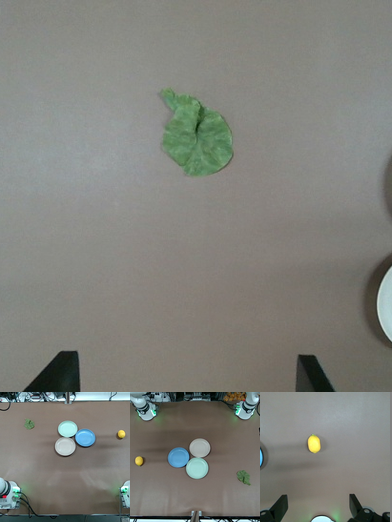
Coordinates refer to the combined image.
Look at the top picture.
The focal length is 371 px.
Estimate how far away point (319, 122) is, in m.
0.591
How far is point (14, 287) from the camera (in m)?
0.636
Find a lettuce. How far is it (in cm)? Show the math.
Position in the image: (197, 136)
Endpoints: (197, 100), (198, 176)
Size in pixels = sqrt((198 - 197)^2 + (176 - 100)^2) = 76 px
True size: about 11.8 cm
Depth = focal length * true size / size in pixels = 371 * 11.8 / 76 = 57.6 cm
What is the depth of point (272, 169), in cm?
60.2
